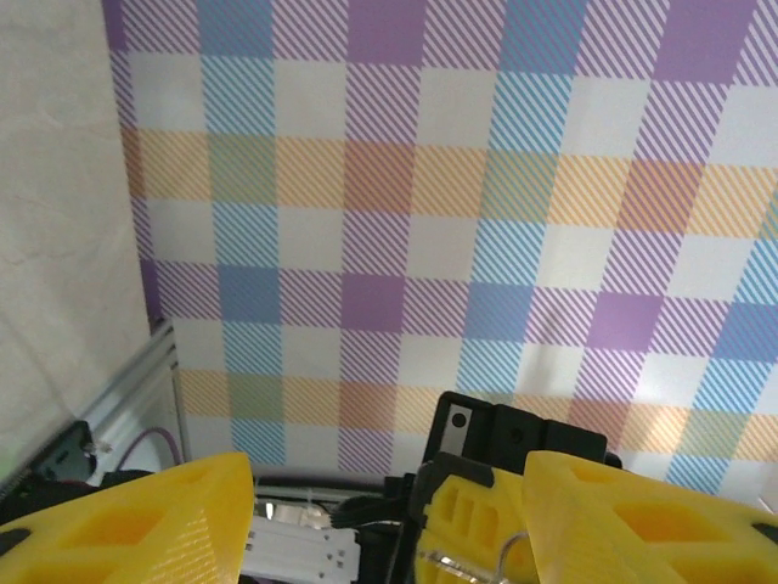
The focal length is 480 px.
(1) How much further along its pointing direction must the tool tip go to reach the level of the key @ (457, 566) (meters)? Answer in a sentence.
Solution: The fingertips would draw level with the key @ (457, 566) after a forward move of 0.017 meters.
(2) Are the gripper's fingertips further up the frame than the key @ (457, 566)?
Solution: Yes.
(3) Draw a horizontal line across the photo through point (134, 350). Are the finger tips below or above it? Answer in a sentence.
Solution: In the photo, the finger tips are below point (134, 350).
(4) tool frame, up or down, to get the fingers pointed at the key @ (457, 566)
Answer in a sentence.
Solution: In the tool frame, pointing straight at the key @ (457, 566) requires the gripper to move down.
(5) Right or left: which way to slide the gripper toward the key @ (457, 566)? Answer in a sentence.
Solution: To bring the tool in line with the key @ (457, 566), nudge it right.
